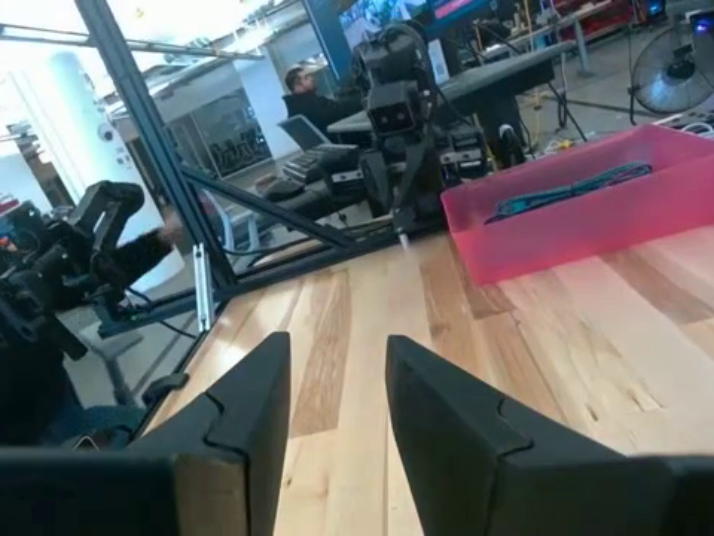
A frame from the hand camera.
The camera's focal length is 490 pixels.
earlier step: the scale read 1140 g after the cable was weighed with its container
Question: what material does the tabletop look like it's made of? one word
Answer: wood

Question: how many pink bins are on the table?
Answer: there's one pink bin.

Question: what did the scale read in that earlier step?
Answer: 1140 g

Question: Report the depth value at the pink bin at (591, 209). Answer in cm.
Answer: 45.3

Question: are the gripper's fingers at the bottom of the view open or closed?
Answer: they're open, with a gap between them.

